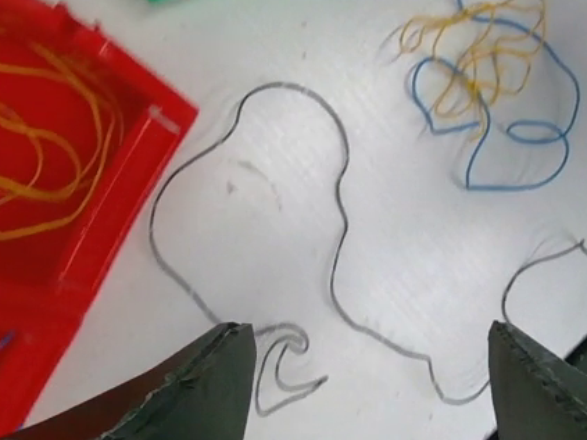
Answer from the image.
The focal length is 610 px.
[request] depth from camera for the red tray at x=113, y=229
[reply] 307 millimetres
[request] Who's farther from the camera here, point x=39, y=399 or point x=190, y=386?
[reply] Point x=39, y=399
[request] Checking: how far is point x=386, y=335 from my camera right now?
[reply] 368 millimetres
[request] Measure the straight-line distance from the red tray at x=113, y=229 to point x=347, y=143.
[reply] 136 millimetres
